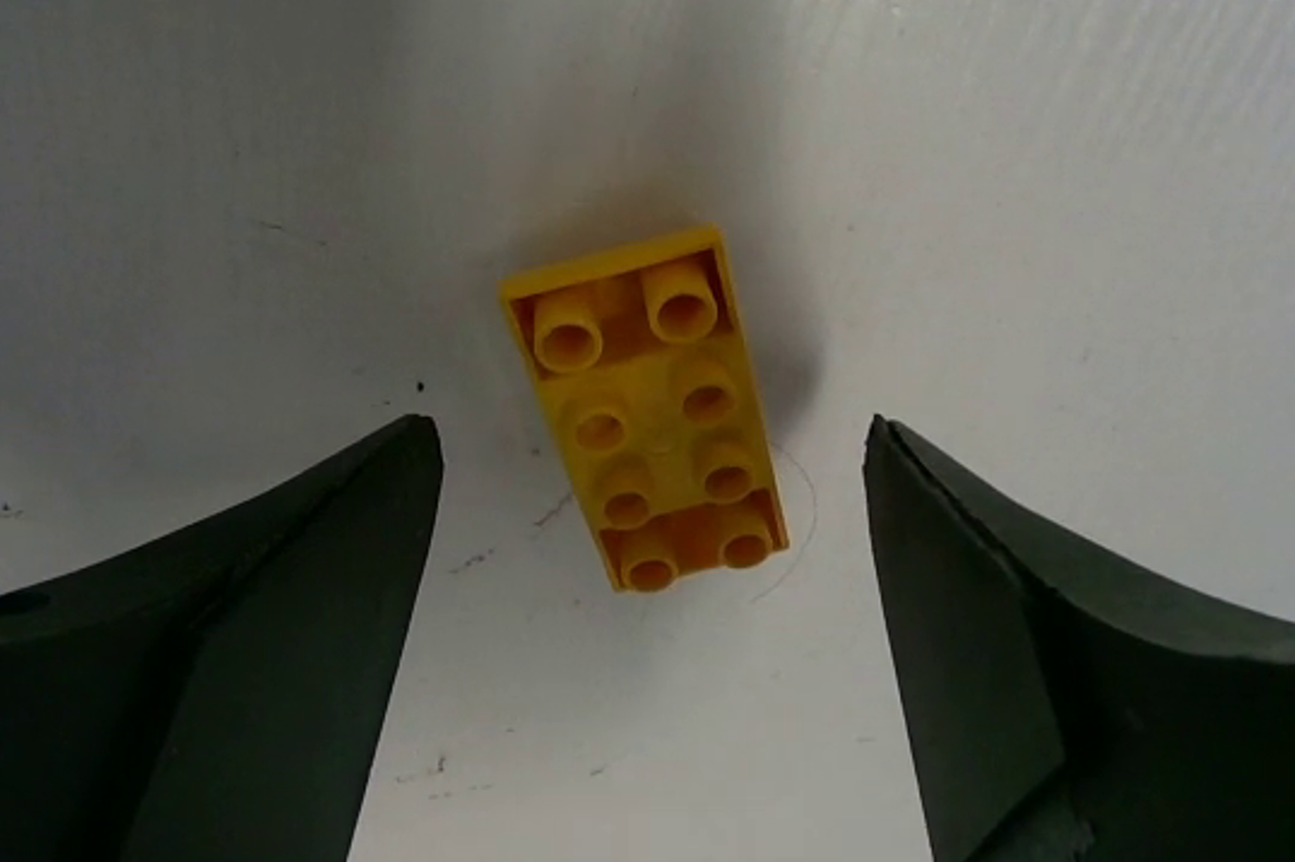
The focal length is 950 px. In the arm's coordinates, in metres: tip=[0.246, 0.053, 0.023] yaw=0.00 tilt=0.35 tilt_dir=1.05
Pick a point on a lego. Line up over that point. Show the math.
Lego: pixel (627, 331)
Where the gripper would land: (649, 436)
Offset right in the picture ≈ -0.003 m
Offset up in the picture ≈ 0.023 m
Picture right, in the arm's axes = (cos(yaw), sin(yaw)) = (cos(0.00), sin(0.00)) = (1.000, 0.000)
Picture up, in the arm's axes = (-sin(yaw), cos(yaw)) = (0.000, 1.000)
Move = offset right · picture right + offset up · picture up = -0.003 · (1.000, 0.000) + 0.023 · (0.000, 1.000) = (-0.003, 0.023) m
Goal = tip + move = (0.246, 0.053) + (-0.003, 0.023) = (0.243, 0.076) m
Length of the move = √((-0.003)² + 0.023²) = 0.023 m
Lined up to begin with (within 0.02 m)? 0.023 ≥ 0.02, so no
